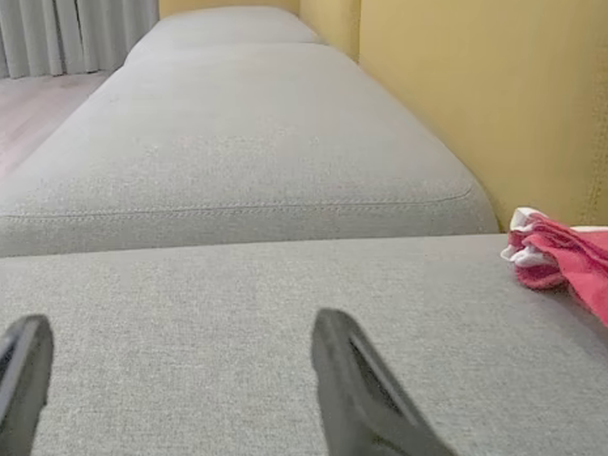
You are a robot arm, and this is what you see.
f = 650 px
How much distance separates the camera from the spot at pixel (9, 286)? A rough figure will do.
=> around 385 mm
How far away does the spot at pixel (200, 26) sit from the point where this was shot? A rough figure will do.
=> around 2126 mm
Looking at this photo, is the spot at pixel (509, 92) farther from the camera than the spot at pixel (592, 113)? Write 1 for yes and 0 for no.
=> 1
Checking: how far is the spot at pixel (127, 37) from my camera right now? A rough figure will do.
=> around 3596 mm
For this image, is the camera closer to the spot at pixel (39, 127) or not, when compared with the spot at pixel (204, 416)? Write 1 for yes and 0 for no.
=> 0
What's the 3D distance the spot at pixel (39, 127) to the spot at pixel (127, 37)? A rough figure will do.
=> around 1362 mm
